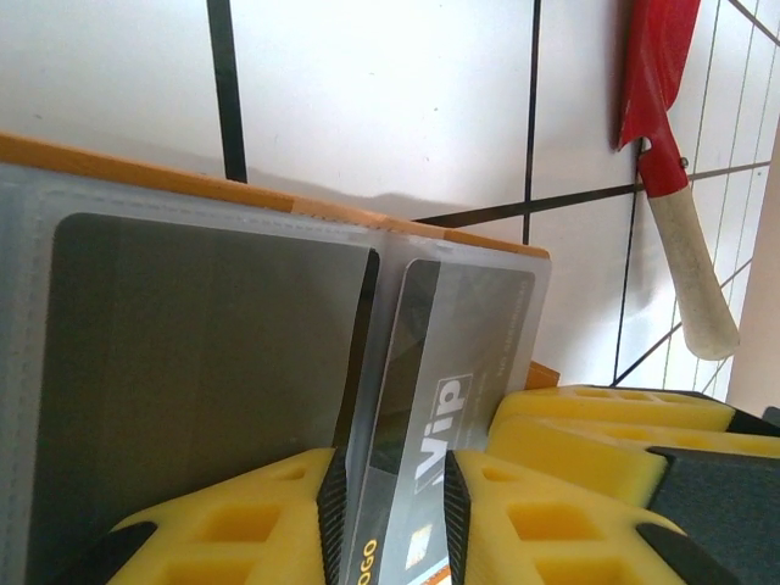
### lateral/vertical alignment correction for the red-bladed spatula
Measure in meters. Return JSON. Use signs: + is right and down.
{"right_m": 0.102, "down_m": -0.084}

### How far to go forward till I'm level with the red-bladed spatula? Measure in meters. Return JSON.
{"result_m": 0.139}

